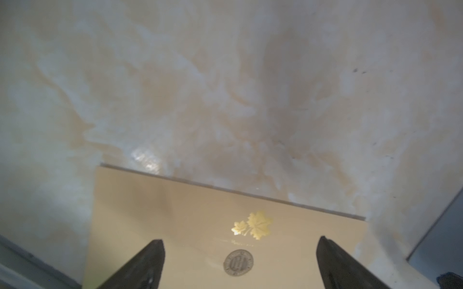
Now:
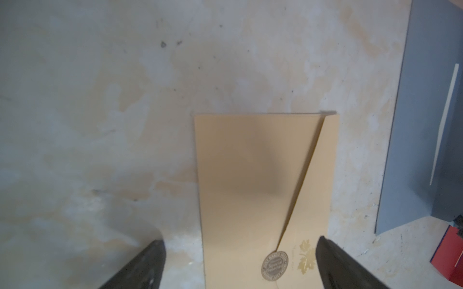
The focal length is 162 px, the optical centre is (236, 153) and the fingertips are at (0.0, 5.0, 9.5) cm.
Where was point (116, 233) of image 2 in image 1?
[274, 173]
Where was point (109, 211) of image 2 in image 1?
[278, 157]
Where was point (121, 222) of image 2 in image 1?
[280, 167]
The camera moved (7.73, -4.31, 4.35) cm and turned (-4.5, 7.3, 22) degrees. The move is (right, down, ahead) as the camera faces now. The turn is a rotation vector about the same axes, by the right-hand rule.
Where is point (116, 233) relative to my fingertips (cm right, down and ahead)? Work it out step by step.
Match in image 1: (274, 173)
Lens distortion: small
Without the rotation = (274, 173) rotated by (4.5, -7.3, -22) degrees = (255, 149)
Shift in x = 255 − 116 = 139 px
Pixels from centre = 255 − 236 = 19 px
Depth = (focal length × move right − pixels from centre × move ahead) ÷ shift = (162 × 7.73 − 19 × 4.35) ÷ 139 = (1252.26 − 82.65) ÷ 139 = 1169.61 ÷ 139 = 8.4 cm
Right of the camera ≈ -6.3 cm
Down from the camera ≈ 3.9 cm
Offset = (right, down, depth) − fingertips = (-6.3, 3.9, 8.4) − (0.0, 5.0, 9.5) = (-6.3, -1.1, -1.1) cm
Between the fingers? no
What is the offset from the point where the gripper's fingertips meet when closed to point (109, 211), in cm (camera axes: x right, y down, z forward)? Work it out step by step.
Match in image 1: (278, 157)
Lens distortion: small
Without the rotation = (278, 157) rotated by (4.5, -7.3, -22) degrees = (253, 133)
Shift in x = 253 − 109 = 144 px
Pixels from centre = 253 − 236 = 17 px
Depth = (focal length × move right − pixels from centre × move ahead) ÷ shift = (162 × 7.73 − 17 × 4.35) ÷ 144 = (1252.26 − 73.95) ÷ 144 = 1178.31 ÷ 144 = 8.2 cm
Right of the camera ≈ -6.5 cm
Down from the camera ≈ 2.8 cm
Offset = (right, down, depth) − fingertips = (-6.5, 2.8, 8.2) − (0.0, 5.0, 9.5) = (-6.5, -2.2, -1.3) cm
Between the fingers? no
